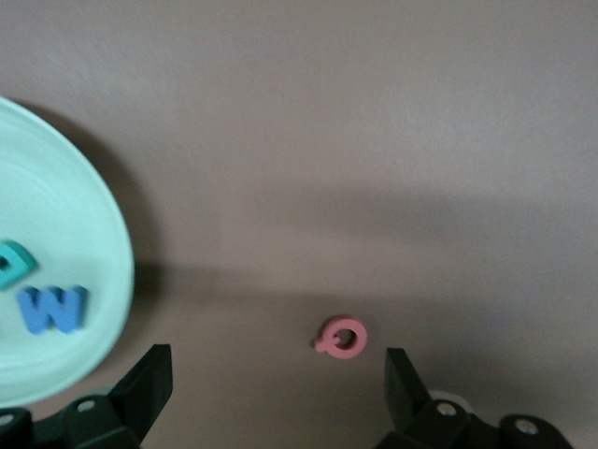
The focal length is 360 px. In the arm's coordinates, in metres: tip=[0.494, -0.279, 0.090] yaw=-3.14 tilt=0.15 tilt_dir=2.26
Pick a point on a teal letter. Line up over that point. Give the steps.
Teal letter: at (14, 265)
Where the gripper would land: (274, 288)
Error right in the picture ≈ -0.163 m
Error up in the picture ≈ 0.029 m
Picture right, in the arm's axes = (cos(yaw), sin(yaw)) = (cos(-3.14), sin(-3.14)) = (-1.000, -0.002)
Picture up, in the arm's axes = (-sin(yaw), cos(yaw)) = (0.002, -1.000)
Move = error right * picture right + error up * picture up = -0.163 * (-1.000, -0.002) + 0.029 * (0.002, -1.000) = (0.163, -0.029) m
Target = tip + move = (0.494, -0.279) + (0.163, -0.029) = (0.657, -0.308) m
Length of the move = sqrt(0.163^2 + (-0.029)^2) = 0.166 m
Lined up before moving (within 0.02 m)? 0.166 >= 0.02, so no
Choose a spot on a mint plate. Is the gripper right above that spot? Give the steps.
Mint plate: at (65, 225)
Where the gripper would land: (274, 288)
Error right in the picture ≈ -0.132 m
Error up in the picture ≈ 0.052 m
Picture right, in the arm's axes = (cos(yaw), sin(yaw)) = (cos(-3.14), sin(-3.14)) = (-1.000, -0.002)
Picture up, in the arm's axes = (-sin(yaw), cos(yaw)) = (0.002, -1.000)
Move = error right * picture right + error up * picture up = -0.132 * (-1.000, -0.002) + 0.052 * (0.002, -1.000) = (0.132, -0.052) m
Target = tip + move = (0.494, -0.279) + (0.132, -0.052) = (0.626, -0.331) m
Length of the move = sqrt(0.132^2 + (-0.052)^2) = 0.142 m
Lined up (within 0.02 m)? 0.142 >= 0.02, so no
